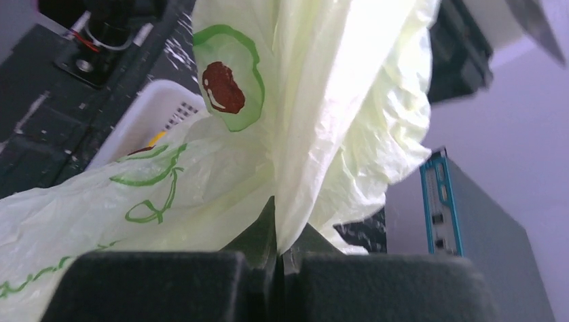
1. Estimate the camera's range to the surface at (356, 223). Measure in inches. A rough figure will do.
30 in
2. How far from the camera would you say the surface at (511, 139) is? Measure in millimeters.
664 mm
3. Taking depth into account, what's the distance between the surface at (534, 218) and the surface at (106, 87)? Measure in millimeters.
811 mm
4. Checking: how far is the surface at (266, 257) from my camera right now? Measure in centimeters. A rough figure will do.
7 cm
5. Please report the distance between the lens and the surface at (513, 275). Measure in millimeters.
427 mm
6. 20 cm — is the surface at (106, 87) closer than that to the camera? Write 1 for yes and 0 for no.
0
